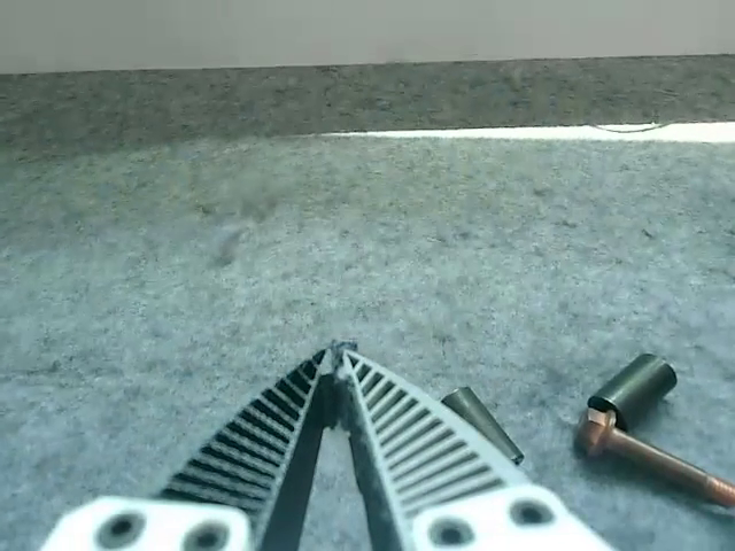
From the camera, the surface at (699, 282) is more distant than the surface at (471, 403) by 57mm.
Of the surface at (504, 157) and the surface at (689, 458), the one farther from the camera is the surface at (504, 157).
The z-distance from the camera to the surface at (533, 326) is 247mm.
